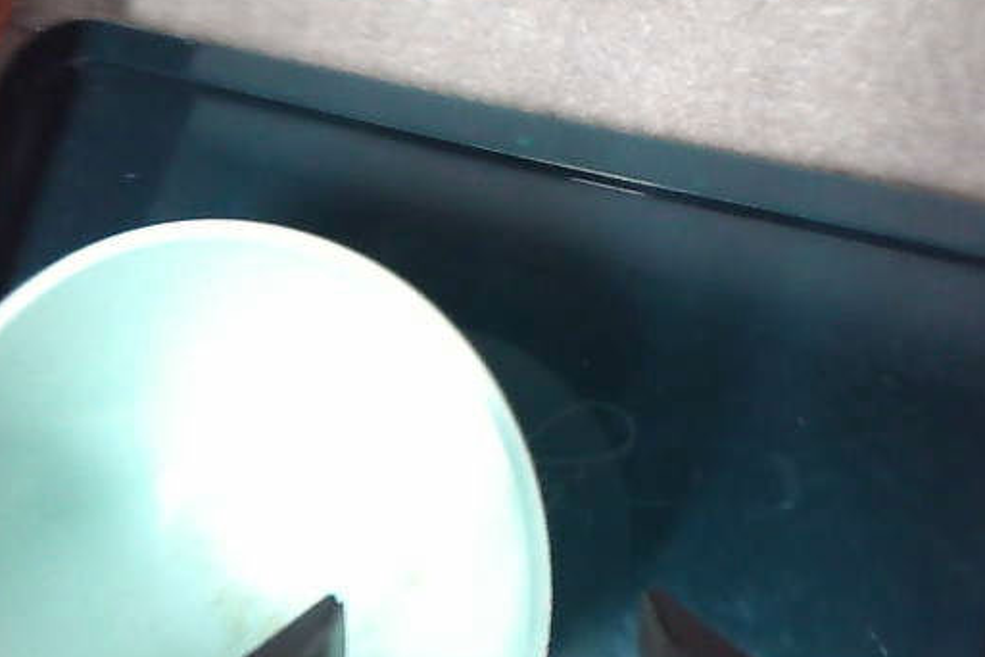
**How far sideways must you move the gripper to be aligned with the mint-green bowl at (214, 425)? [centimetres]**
left by 6.1 centimetres

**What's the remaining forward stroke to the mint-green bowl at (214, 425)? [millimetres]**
72 millimetres

